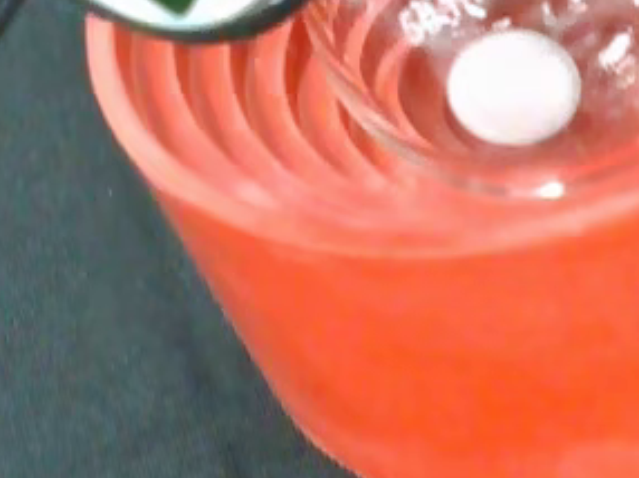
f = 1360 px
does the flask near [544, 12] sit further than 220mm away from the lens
no
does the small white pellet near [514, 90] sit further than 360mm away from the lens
no
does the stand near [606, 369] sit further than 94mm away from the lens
yes
